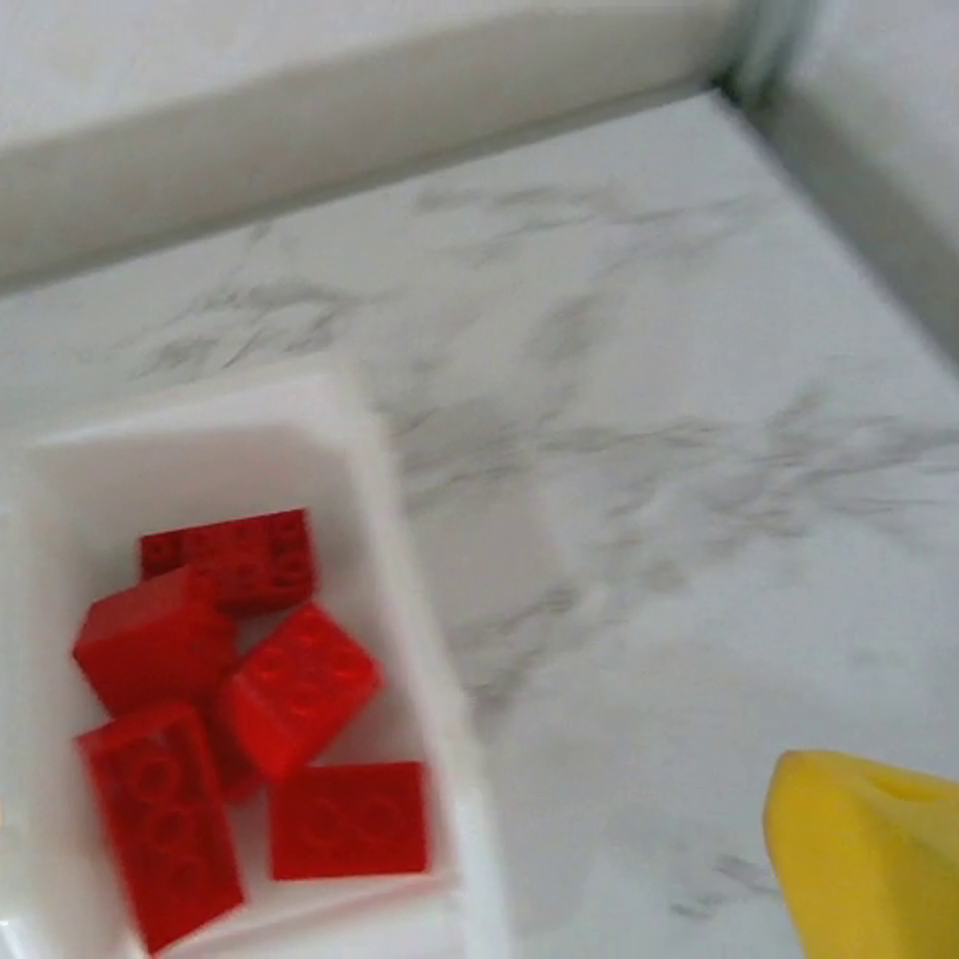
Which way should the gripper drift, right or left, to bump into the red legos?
left
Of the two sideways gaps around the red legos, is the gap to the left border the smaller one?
yes
